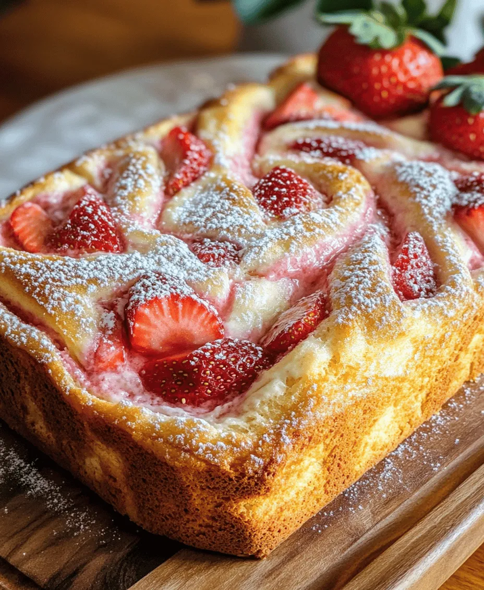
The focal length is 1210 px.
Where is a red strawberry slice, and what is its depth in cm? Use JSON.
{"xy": [206, 372], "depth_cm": 31.8}
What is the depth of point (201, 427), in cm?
31.2
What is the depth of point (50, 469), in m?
0.349
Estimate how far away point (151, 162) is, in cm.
39.0
